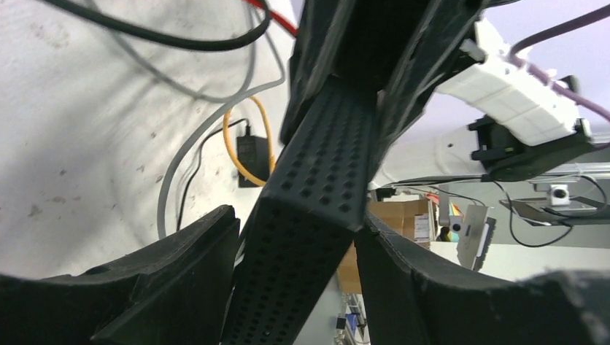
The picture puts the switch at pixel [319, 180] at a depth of 0.087 metres.
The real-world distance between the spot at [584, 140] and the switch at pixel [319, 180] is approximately 0.400 metres.
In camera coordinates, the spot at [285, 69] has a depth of 0.625 metres.
